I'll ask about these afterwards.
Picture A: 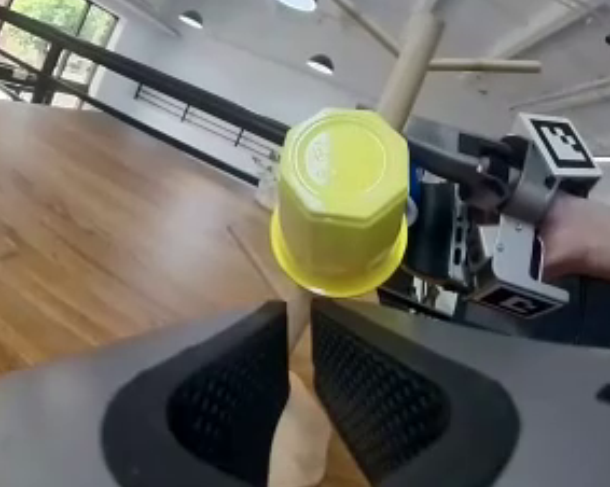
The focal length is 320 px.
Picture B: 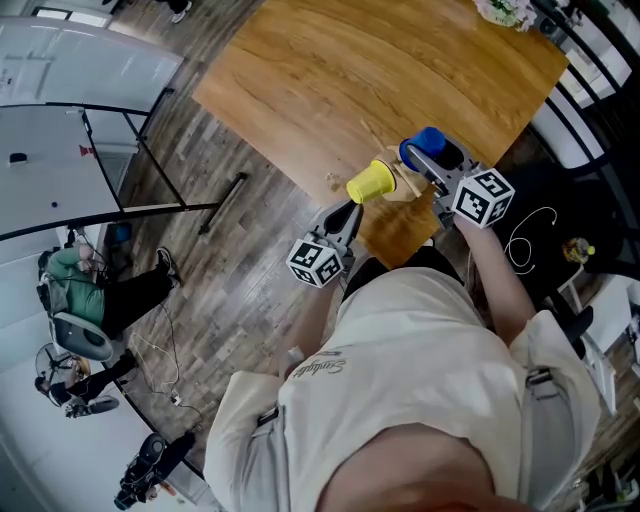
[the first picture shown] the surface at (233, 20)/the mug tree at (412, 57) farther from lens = the surface at (233, 20)
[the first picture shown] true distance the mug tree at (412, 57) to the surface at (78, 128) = 86 centimetres
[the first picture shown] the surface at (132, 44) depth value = 597 centimetres
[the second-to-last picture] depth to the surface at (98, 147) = 66 centimetres
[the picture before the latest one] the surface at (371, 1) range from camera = 428 centimetres
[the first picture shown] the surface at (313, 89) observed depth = 610 centimetres
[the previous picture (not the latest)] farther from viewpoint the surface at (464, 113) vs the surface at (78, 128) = the surface at (464, 113)
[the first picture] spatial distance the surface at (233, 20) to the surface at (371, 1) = 306 centimetres
